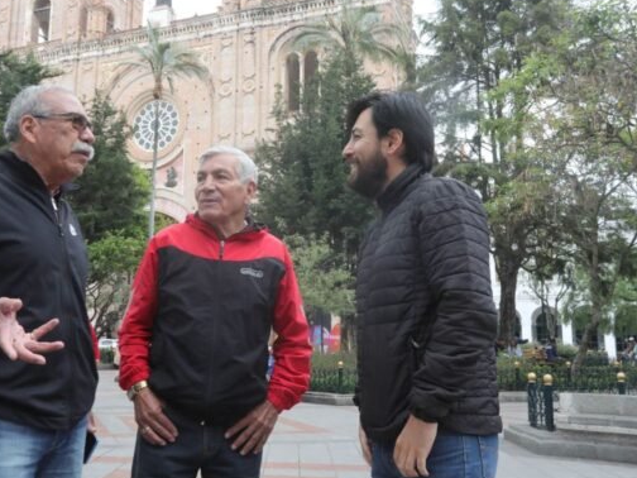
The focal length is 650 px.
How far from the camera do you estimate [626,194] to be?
1937 centimetres

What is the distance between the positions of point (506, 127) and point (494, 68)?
28.8ft

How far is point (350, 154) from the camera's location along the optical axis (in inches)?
91.0

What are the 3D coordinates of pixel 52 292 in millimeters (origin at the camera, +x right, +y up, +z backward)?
(-826, -167, -1982)

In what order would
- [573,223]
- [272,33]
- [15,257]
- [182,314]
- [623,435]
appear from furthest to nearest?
[272,33]
[573,223]
[623,435]
[182,314]
[15,257]

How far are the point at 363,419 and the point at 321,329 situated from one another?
19498mm

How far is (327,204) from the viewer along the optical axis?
22412 millimetres

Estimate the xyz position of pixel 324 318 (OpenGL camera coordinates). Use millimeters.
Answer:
(186, -2913, -24237)

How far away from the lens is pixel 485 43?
75.6ft

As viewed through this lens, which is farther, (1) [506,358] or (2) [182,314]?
(1) [506,358]

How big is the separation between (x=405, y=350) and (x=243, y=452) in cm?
73

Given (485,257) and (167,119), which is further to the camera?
(167,119)

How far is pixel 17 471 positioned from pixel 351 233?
2037 centimetres

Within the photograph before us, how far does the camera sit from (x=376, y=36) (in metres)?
27.8

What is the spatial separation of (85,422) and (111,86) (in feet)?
122

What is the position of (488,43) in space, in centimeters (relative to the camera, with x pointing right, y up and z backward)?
(585, 676, -2310)

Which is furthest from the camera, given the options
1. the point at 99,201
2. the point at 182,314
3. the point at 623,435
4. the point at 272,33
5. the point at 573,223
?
the point at 272,33

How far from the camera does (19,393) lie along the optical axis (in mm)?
1832

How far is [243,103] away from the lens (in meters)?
34.1

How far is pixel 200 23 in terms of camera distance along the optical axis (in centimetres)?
3581

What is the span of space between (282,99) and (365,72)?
4118mm

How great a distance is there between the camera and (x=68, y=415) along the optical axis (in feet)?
6.46

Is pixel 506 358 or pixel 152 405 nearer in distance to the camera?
pixel 152 405
